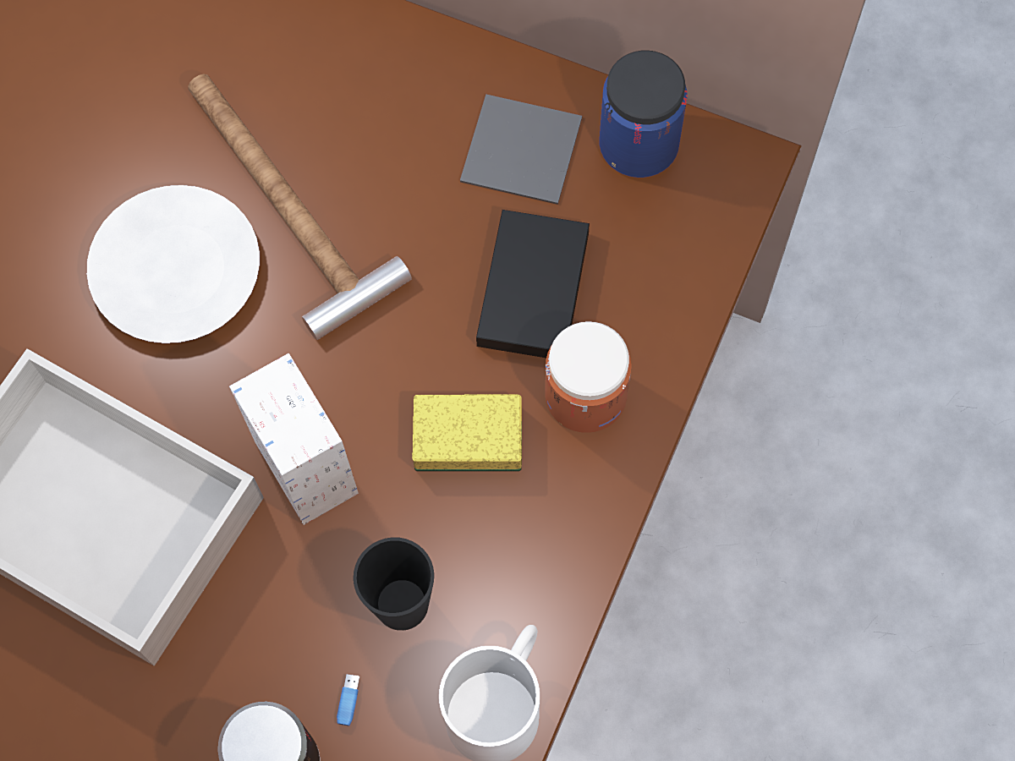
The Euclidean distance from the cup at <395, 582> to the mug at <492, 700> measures 0.14 metres.
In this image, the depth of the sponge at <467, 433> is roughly 1.64 metres.
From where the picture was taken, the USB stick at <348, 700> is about 1.58 metres away.
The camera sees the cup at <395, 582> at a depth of 1.62 metres.
